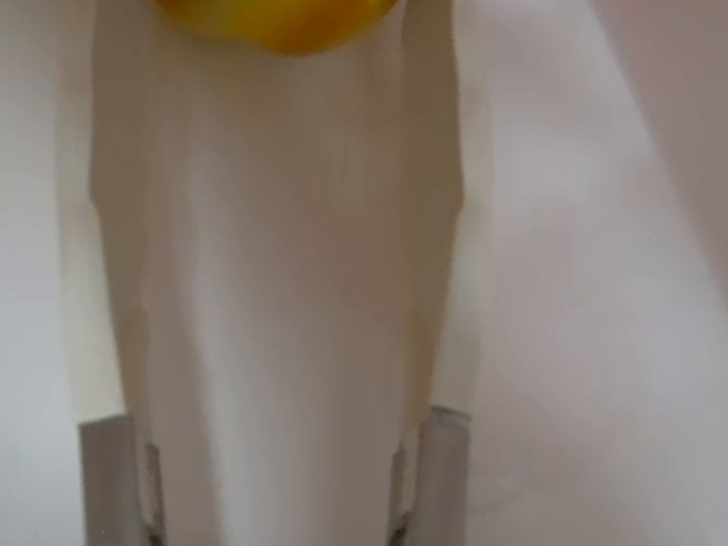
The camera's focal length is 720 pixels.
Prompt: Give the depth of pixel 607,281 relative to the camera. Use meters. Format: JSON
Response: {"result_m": 0.152}

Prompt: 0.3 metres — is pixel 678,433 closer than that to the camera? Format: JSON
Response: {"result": true}

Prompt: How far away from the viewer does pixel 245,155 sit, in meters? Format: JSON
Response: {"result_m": 0.151}

